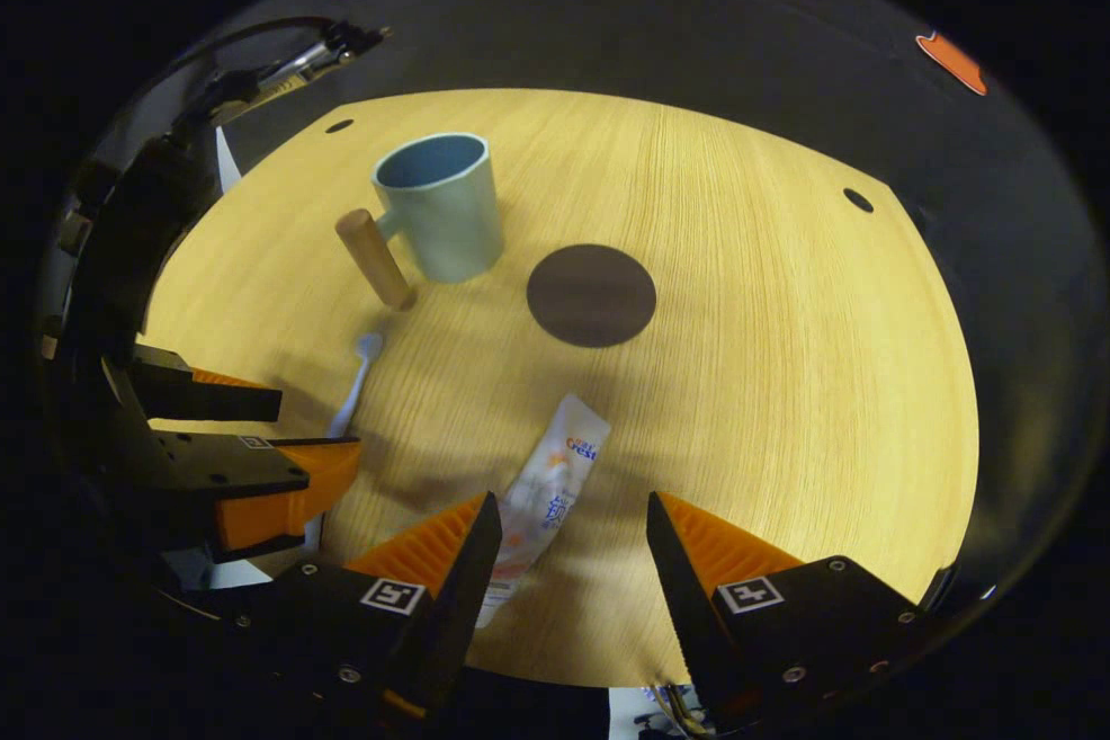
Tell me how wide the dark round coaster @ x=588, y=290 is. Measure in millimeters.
It measures about 84 millimeters.
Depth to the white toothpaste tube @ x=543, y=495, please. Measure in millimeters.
Looks like 176 millimeters.
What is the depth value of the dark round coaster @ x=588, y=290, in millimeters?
Roughly 238 millimeters from the viewpoint.
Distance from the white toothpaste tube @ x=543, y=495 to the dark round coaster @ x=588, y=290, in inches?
Straight line: 5.8 inches.
